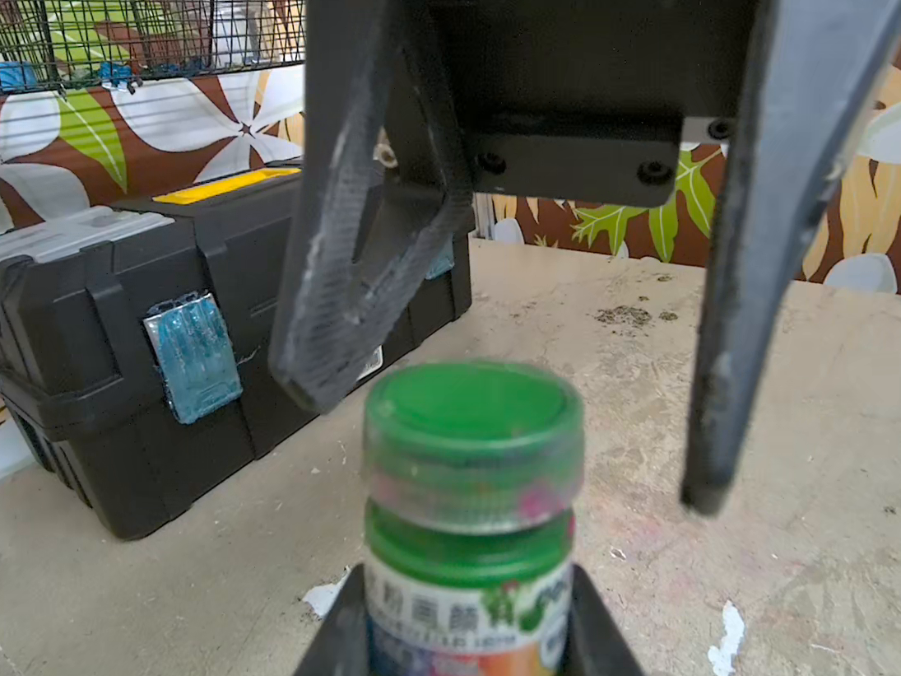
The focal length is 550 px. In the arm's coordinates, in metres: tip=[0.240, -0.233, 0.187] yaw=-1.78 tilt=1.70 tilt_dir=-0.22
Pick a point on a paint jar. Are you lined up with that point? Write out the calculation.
Paint jar: pixel (442, 639)
Spot straight below the gripper: (473, 597)
Error right in the picture ≈ -0.002 m
Error up in the picture ≈ -0.019 m
Picture right, in the arm's axes = (cos(yaw), sin(yaw)) = (cos(-1.78), sin(-1.78)) = (-0.208, -0.978)
Picture up, in the arm's axes = (-sin(yaw), cos(yaw)) = (0.978, -0.208)
Move = error right × picture right + error up × picture up = -0.002 × (-0.208, -0.978) + (-0.019) × (0.978, -0.208) = (-0.018, 0.006) m
New position = tip + move = (0.240, -0.233) + (-0.018, 0.006) = (0.222, -0.227) m
Distance to move = √((-0.018)² + 0.006²) = 0.019 m
Lined up (within 0.02 m)? 0.019 < 0.02, so yes
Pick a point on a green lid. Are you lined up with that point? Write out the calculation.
Green lid: pixel (486, 474)
Spot straight below the gripper: (473, 597)
Error right in the picture ≈ 0.006 m
Error up in the picture ≈ -0.016 m, after correcting for the viewing angle (in raw pixels, the point is above the landing spot)
Picture right, in the arm's axes = (cos(yaw), sin(yaw)) = (cos(-1.78), sin(-1.78)) = (-0.208, -0.978)
Picture up, in the arm's axes = (-sin(yaw), cos(yaw)) = (0.978, -0.208)
Move = error right × picture right + error up × picture up = 0.006 × (-0.208, -0.978) + (-0.016) × (0.978, -0.208) = (-0.017, -0.003) m
New position = tip + move = (0.240, -0.233) + (-0.017, -0.003) = (0.223, -0.236) m
Distance to move = √((-0.017)² + (-0.003)²) = 0.017 m
Lined up (within 0.02 m)? 0.017 < 0.02, so yes
